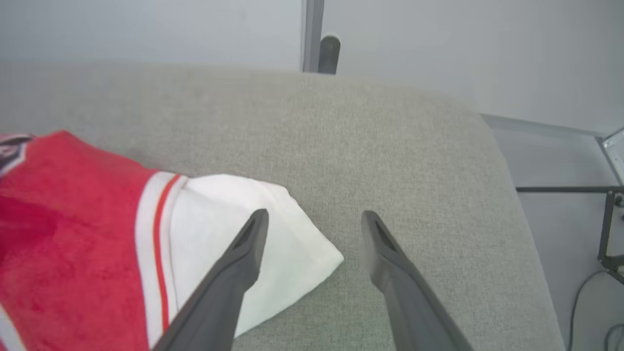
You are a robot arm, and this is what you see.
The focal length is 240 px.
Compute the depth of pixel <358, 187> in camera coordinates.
roughly 22.0 cm
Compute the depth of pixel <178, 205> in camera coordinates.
roughly 15.8 cm
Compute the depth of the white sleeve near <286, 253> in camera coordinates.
roughly 18.0 cm
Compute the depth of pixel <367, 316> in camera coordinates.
roughly 17.0 cm
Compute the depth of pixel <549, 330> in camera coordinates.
roughly 18.1 cm
